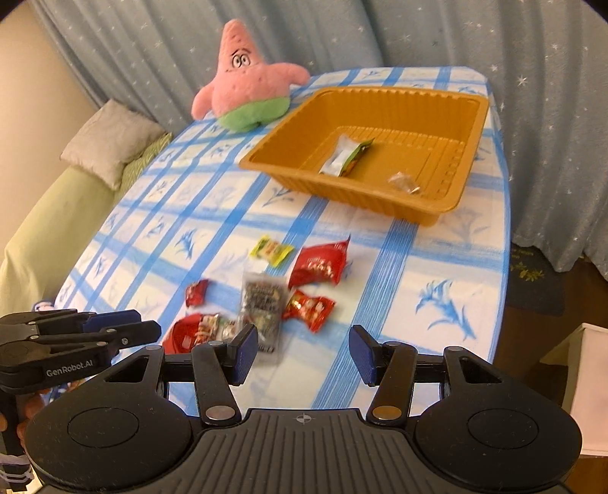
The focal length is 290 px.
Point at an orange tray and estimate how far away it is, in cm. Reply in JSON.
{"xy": [425, 132], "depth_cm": 34.8}
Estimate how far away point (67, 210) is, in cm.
103.5
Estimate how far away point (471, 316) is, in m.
0.205
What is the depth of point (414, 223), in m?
0.282
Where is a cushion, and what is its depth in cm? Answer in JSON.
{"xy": [117, 134], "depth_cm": 108.7}
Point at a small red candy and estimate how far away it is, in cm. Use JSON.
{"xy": [195, 292], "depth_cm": 31.5}
